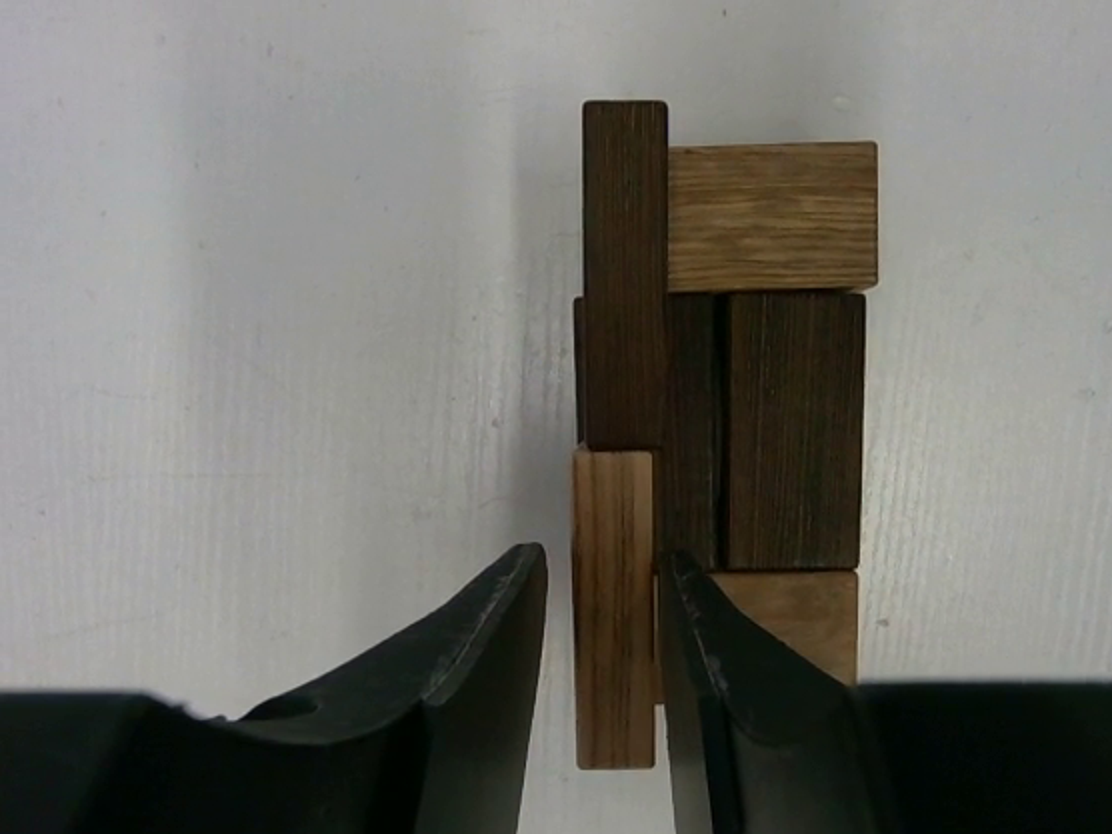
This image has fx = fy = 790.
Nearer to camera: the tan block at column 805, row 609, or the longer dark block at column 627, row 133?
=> The longer dark block.
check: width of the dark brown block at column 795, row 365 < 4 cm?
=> Yes.
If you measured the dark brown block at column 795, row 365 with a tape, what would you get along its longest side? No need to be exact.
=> 6 cm.
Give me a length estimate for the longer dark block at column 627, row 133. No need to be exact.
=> 6 cm.
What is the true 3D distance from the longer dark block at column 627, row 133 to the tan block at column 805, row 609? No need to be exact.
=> 10 cm.
